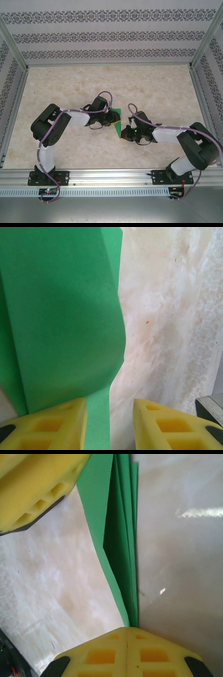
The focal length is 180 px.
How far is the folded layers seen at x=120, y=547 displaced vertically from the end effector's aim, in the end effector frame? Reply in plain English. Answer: Approximately 44 mm up.
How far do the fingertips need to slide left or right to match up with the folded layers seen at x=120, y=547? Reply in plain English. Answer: Should be 4 mm to the left.
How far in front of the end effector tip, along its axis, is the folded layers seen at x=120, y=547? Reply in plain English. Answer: About 12 mm along the axis.
